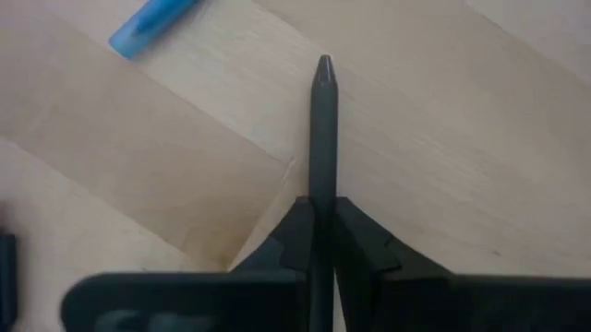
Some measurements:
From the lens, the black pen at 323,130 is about 0.11 m away.
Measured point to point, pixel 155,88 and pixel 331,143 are 0.07 m apart.
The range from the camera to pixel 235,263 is 0.12 m.
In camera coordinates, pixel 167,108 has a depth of 0.12 m.
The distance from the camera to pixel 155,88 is 0.12 m.
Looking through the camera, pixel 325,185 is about 0.11 m away.
